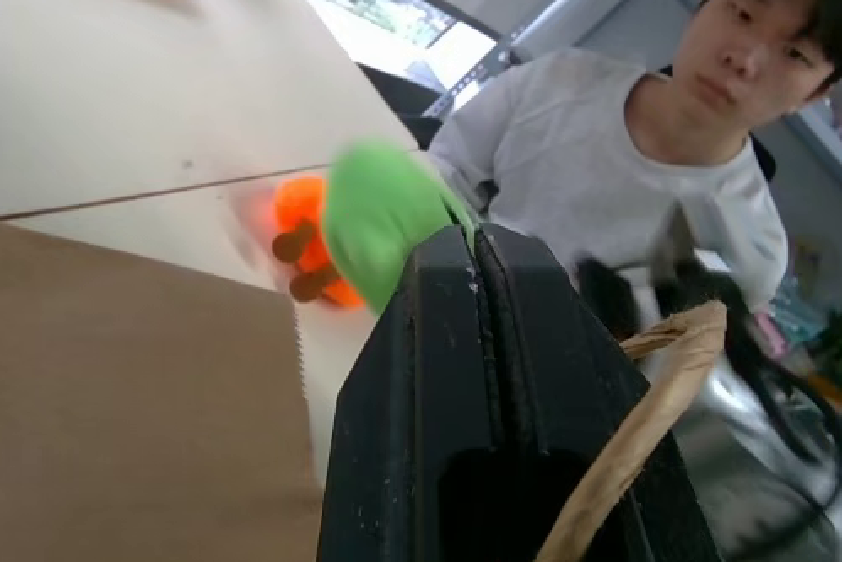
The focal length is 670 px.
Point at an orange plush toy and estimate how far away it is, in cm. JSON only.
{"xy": [299, 198], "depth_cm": 41.2}
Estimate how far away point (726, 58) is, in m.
0.73
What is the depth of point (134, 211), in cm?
34.5
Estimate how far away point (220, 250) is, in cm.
37.9
